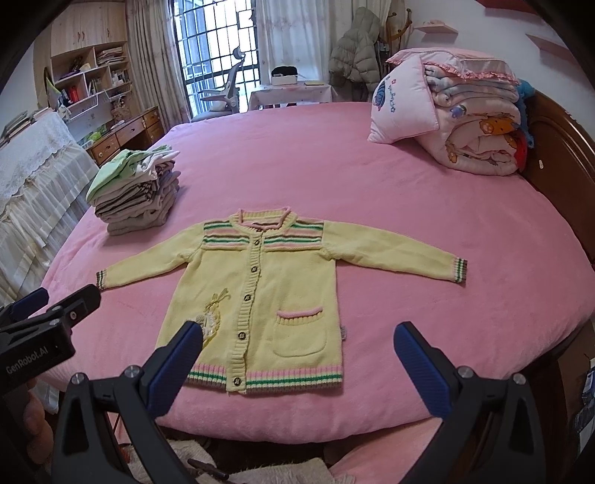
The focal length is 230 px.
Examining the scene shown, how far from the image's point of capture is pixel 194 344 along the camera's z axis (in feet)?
0.344

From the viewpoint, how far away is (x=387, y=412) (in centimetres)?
24.1

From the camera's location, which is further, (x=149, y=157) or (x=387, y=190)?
(x=387, y=190)

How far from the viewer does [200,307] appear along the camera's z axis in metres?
0.370

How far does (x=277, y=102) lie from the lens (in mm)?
1553

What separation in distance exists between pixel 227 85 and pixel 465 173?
7.169 feet

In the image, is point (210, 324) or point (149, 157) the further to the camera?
point (149, 157)

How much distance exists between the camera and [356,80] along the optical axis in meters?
1.590

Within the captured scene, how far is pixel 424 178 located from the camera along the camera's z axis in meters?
0.651

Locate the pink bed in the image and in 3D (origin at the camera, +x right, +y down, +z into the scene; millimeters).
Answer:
(372,186), at (214, -202, 618)

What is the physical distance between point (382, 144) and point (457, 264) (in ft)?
2.169

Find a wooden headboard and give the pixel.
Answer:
(557, 178)

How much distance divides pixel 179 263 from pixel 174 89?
249.0cm

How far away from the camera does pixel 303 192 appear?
60.8 centimetres

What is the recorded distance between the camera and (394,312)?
348mm

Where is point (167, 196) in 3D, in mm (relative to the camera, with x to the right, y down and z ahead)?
(-402, -183, 597)

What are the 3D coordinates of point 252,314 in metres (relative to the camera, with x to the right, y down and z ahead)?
(-0.074, 0.094, 0.349)

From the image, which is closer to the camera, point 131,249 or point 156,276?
point 156,276

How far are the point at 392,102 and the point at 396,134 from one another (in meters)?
0.139

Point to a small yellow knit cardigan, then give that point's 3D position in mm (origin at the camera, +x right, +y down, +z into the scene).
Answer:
(267,290), at (-53, 59, 383)
